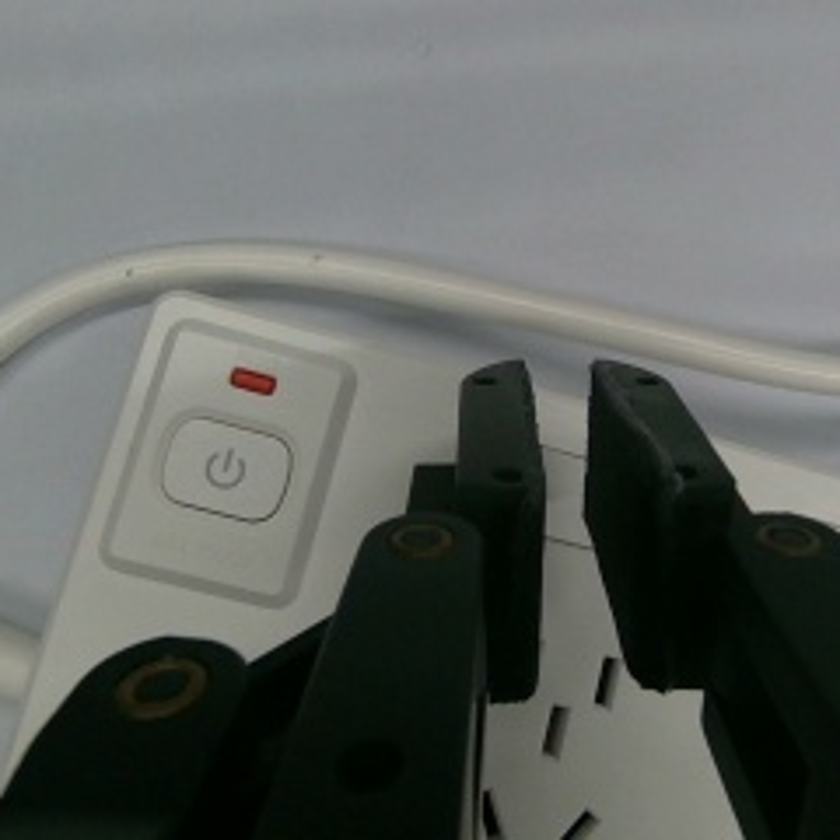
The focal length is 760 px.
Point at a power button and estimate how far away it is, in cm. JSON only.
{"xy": [225, 463], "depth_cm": 11.2}
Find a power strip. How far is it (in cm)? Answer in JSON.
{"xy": [278, 428], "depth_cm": 11.4}
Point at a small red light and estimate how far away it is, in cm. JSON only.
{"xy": [246, 379], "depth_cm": 11.4}
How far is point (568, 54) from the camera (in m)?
0.157
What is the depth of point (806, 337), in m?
0.158
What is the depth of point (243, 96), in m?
0.146
